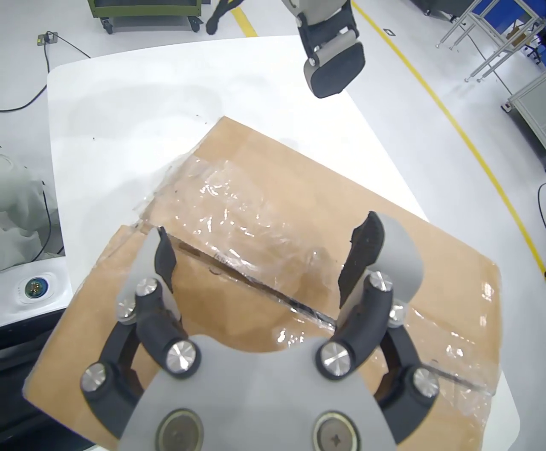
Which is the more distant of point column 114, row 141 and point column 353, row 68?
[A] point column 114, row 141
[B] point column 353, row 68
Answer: A
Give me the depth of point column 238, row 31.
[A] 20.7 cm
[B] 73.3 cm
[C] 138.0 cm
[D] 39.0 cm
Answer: C
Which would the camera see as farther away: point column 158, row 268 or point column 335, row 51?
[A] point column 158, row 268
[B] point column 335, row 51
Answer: B
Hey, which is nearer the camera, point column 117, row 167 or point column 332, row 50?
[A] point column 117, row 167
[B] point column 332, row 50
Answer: B
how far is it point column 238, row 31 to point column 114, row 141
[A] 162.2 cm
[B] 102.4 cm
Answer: A
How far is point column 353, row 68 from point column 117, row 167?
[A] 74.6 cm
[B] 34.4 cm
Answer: B
